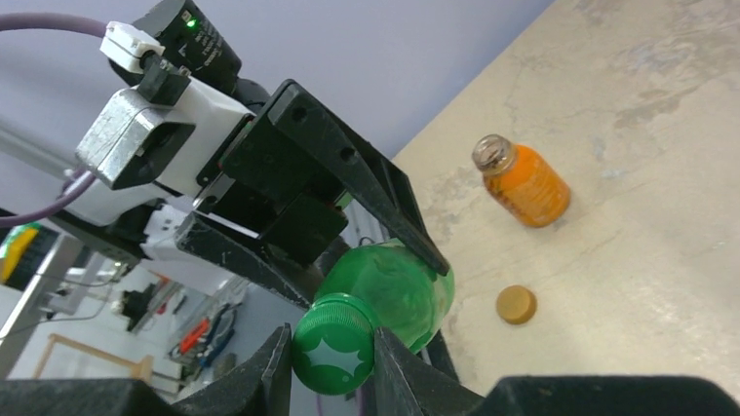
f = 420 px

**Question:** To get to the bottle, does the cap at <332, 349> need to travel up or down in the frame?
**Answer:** Up

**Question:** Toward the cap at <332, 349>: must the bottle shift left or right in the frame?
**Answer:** Left

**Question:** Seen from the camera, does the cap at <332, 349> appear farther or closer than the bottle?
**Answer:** Closer

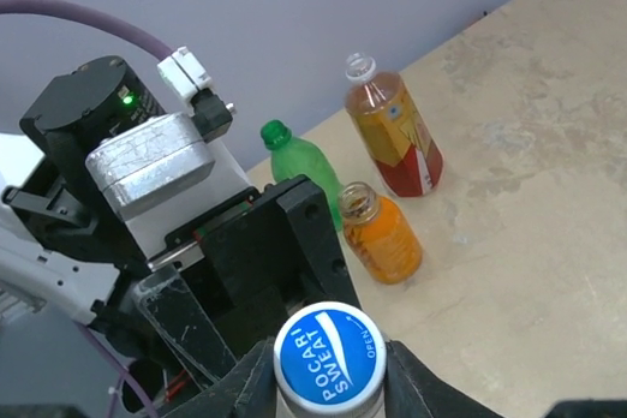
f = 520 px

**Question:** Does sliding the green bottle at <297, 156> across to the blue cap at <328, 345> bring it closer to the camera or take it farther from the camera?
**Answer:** Closer

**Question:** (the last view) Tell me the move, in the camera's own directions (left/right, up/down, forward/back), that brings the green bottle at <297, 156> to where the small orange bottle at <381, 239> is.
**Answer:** Right 8.5 cm; down 8.7 cm; back 5.6 cm

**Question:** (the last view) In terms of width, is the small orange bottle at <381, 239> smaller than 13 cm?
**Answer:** Yes

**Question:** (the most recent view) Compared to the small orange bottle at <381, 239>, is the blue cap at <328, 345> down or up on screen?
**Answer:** Down

